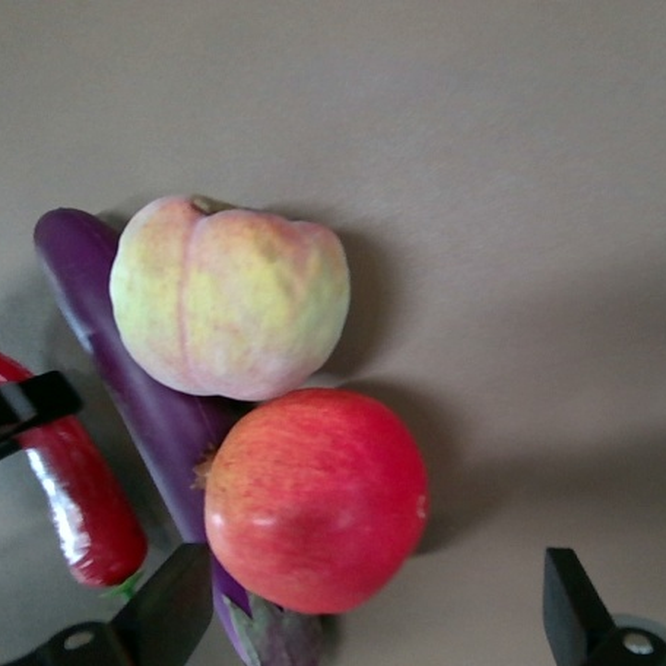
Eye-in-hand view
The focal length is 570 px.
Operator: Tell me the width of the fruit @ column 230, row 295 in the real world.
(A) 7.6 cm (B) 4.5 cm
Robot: A
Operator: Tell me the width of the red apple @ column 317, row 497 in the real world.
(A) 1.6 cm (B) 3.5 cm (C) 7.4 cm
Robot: C
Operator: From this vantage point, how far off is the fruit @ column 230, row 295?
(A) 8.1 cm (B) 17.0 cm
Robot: B
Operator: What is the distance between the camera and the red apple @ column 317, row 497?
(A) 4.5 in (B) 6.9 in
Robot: B
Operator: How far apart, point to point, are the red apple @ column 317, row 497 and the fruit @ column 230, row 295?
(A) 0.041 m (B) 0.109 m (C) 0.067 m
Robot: C
